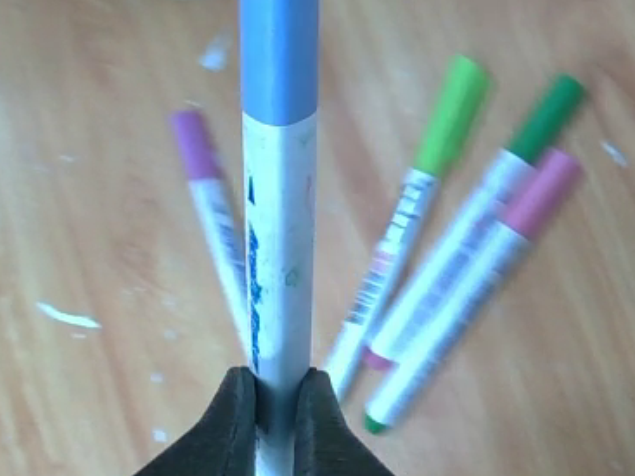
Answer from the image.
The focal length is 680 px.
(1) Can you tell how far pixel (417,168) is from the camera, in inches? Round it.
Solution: 10 inches
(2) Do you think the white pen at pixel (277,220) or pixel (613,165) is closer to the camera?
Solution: the white pen at pixel (277,220)
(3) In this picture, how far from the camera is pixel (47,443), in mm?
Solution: 321 millimeters
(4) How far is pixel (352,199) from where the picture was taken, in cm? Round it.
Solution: 27 centimeters
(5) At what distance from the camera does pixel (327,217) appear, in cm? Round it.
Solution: 27 centimeters
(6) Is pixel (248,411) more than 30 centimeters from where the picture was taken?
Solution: nope
